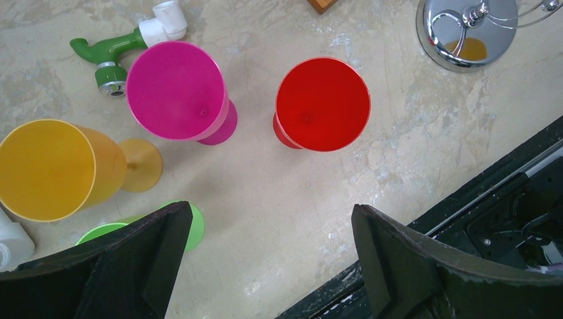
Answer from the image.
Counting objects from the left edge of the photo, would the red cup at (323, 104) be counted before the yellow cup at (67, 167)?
No

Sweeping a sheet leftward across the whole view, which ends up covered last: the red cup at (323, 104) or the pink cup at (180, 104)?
The pink cup

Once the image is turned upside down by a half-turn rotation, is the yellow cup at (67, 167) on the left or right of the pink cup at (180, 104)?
Right

